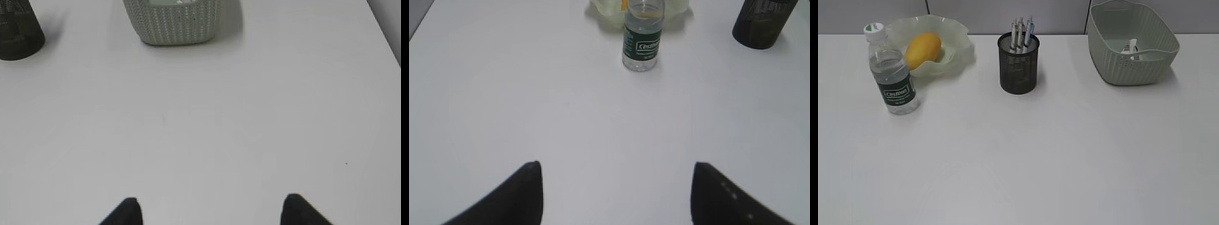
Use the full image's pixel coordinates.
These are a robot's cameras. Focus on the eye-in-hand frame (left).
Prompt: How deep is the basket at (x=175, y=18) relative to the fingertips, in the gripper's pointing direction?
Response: 0.42 m.

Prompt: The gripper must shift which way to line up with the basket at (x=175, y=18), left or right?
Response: Left.

